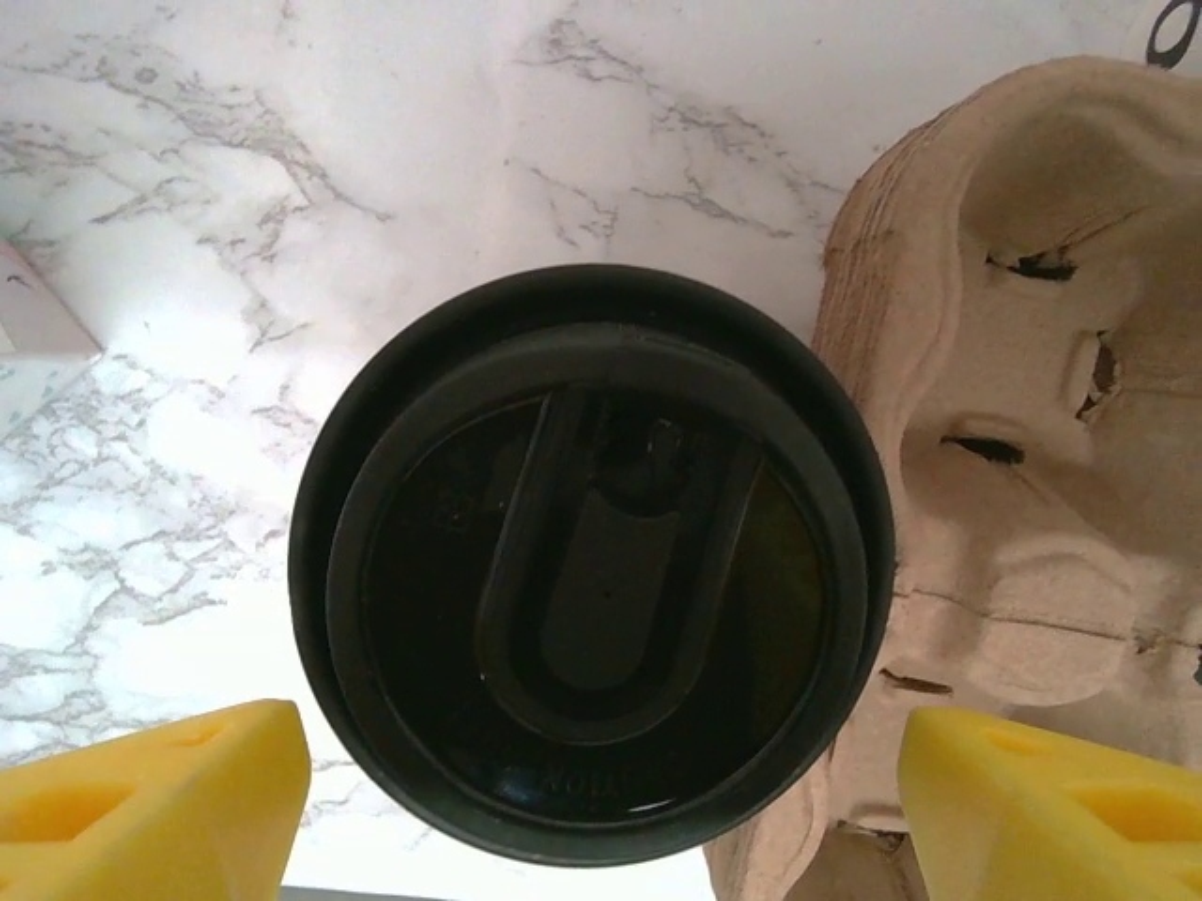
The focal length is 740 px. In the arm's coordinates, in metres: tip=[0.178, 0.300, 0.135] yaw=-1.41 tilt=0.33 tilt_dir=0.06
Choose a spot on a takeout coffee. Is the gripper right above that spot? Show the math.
Takeout coffee: pixel (598, 610)
Going straight down, the gripper lands at: (603, 716)
Error right in the image ≈ -0.001 m
Error up in the image ≈ 0.015 m
Image right, in the arm's axes = (cos(yaw), sin(yaw)) = (cos(-1.41), sin(-1.41)) = (0.160, -0.987)
Image up, in the arm's axes = (-sin(yaw), cos(yaw)) = (0.987, 0.160)
Move = error right · image right + error up · image up = -0.001 · (0.160, -0.987) + 0.015 · (0.987, 0.160) = (0.015, 0.003) m
New position = tip + move = (0.178, 0.300) + (0.015, 0.003) = (0.193, 0.303) m
Distance to move = √(0.015² + 0.003²) = 0.015 m
Lined up (within 0.02 m)? 0.015 < 0.02, so yes
